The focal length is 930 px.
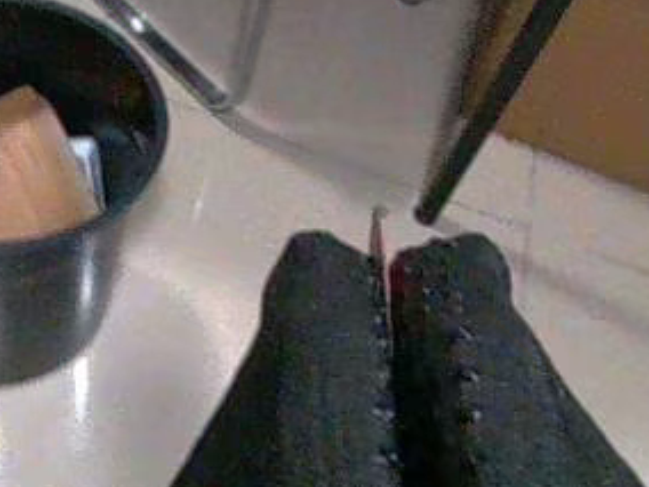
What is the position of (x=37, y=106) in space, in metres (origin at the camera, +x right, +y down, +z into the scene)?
(-0.251, -0.120, 0.807)

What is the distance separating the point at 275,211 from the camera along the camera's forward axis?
3.339 feet

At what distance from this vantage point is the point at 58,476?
32.05 inches

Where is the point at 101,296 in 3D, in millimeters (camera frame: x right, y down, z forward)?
(-195, 46, 817)

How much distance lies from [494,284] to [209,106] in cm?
100.9

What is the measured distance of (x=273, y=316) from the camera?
80 mm

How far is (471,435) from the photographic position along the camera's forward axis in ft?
0.22

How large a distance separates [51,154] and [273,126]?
0.33m

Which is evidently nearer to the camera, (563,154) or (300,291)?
(300,291)

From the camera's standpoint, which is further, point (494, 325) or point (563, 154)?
point (563, 154)

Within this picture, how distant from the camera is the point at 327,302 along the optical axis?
7.7cm

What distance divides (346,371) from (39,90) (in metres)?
0.80

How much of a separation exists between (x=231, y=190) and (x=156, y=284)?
146 mm

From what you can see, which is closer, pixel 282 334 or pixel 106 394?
pixel 282 334

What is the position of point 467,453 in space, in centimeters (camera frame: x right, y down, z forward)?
(1.0, 1.5, 6.6)

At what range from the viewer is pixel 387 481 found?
0.06 meters

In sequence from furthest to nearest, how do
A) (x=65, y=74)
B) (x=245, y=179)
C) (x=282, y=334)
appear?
(x=245, y=179), (x=65, y=74), (x=282, y=334)

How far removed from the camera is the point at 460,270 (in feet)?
0.28

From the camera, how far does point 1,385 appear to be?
2.756 ft

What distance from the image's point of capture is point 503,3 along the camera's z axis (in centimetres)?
111.7

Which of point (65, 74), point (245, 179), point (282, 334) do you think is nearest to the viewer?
point (282, 334)

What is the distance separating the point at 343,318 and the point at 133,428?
81.2 cm

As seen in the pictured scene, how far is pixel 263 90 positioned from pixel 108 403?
0.44 metres
